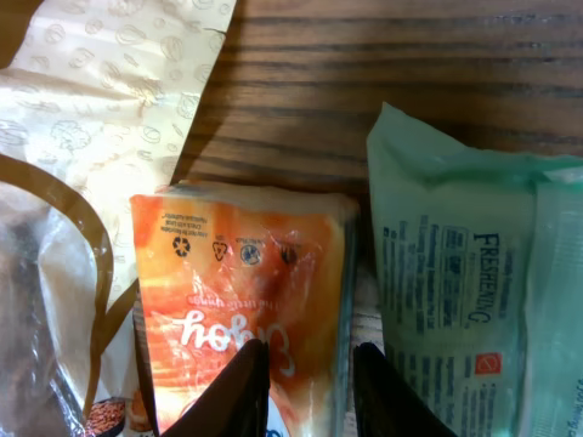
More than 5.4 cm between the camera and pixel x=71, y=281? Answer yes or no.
yes
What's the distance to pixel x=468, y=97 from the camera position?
8.5 cm
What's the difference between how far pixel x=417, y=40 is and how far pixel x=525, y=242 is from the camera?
2.2 cm
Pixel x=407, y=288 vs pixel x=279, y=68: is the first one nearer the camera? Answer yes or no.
yes
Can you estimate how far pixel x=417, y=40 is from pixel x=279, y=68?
3.3 cm
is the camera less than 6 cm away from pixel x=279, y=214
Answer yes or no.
no
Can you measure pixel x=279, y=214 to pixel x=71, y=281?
7.4 cm
